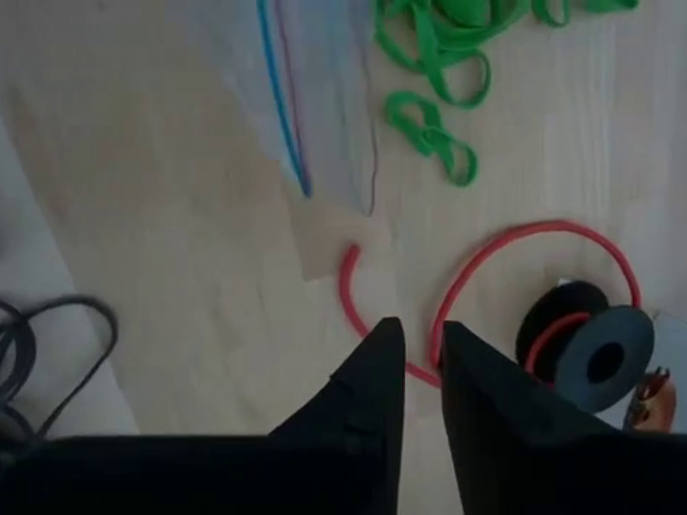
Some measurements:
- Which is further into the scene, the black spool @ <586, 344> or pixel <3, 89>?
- It's the black spool @ <586, 344>.
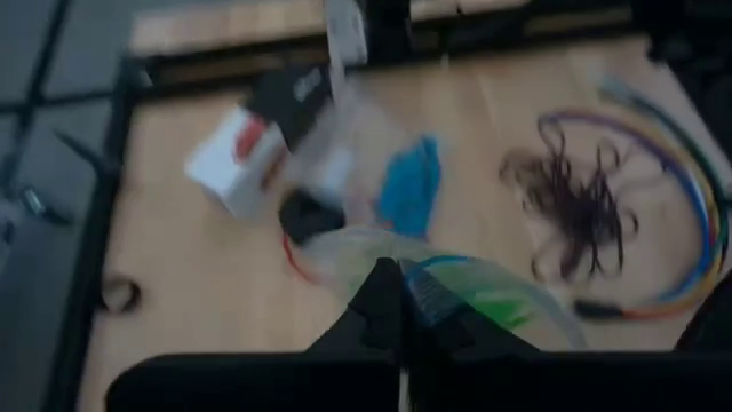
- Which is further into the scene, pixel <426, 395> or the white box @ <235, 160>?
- It's the white box @ <235, 160>.
